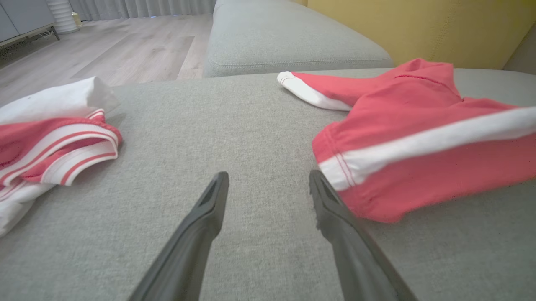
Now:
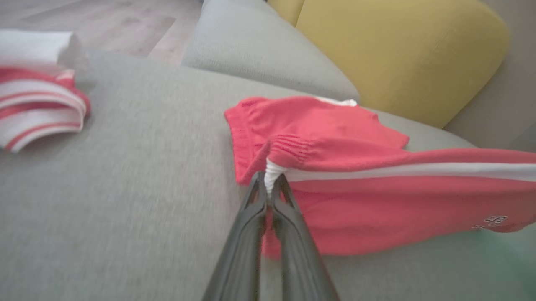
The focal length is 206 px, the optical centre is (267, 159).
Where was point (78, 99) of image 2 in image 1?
[109, 132]
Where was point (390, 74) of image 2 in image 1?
[421, 22]
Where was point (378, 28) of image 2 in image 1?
out of view
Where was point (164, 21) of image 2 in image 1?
[184, 42]
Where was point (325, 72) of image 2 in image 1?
[344, 43]
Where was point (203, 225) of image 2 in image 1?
[227, 223]
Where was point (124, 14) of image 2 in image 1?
[150, 47]
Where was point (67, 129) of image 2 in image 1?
[105, 159]
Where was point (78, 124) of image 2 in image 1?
[113, 153]
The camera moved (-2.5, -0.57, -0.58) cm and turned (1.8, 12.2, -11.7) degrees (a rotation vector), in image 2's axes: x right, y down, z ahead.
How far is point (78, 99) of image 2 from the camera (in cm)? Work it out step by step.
Match in image 1: (109, 132)
Lens distortion: too large to triangulate
Depth ~ 16.8 cm
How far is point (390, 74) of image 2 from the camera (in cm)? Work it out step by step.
Match in image 1: (421, 22)
Lens distortion: too large to triangulate
Depth ~ 62.4 cm
